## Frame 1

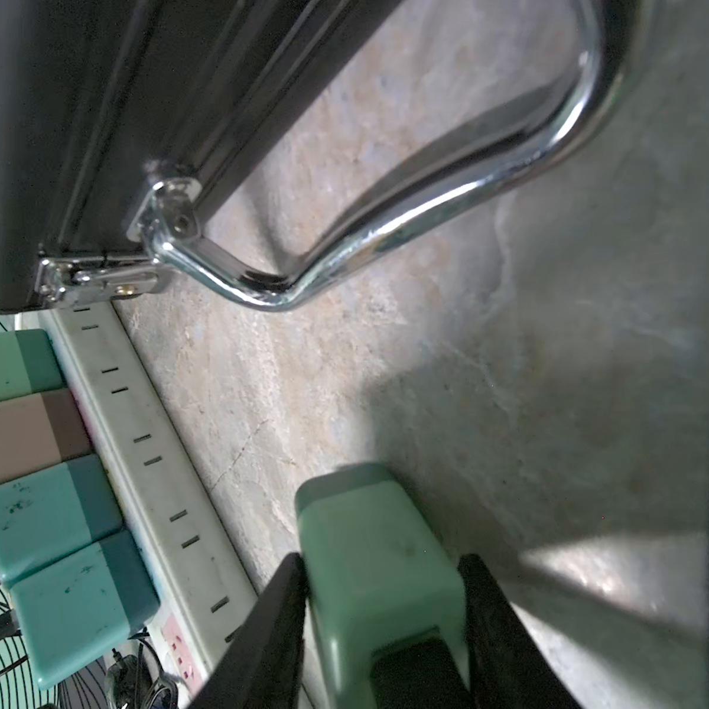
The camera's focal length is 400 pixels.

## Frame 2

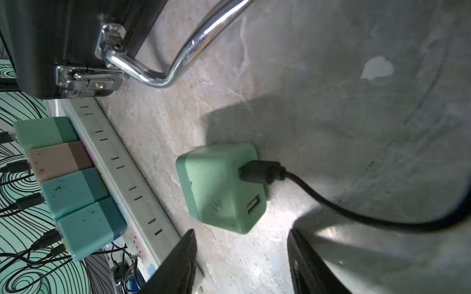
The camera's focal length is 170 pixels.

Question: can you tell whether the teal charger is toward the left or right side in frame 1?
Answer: Left.

